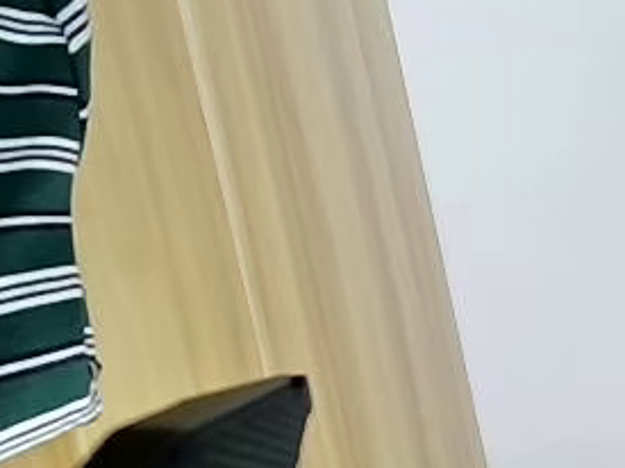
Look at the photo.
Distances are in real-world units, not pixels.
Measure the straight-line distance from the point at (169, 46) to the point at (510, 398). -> ~43.5 centimetres.
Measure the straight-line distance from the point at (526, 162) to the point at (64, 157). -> ~46.6 centimetres.
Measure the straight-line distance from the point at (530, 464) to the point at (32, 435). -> ~51.7 centimetres.
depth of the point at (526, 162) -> ~60.5 centimetres.
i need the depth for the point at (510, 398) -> ~60.5 centimetres.
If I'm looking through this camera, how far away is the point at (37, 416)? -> ~18.7 centimetres.
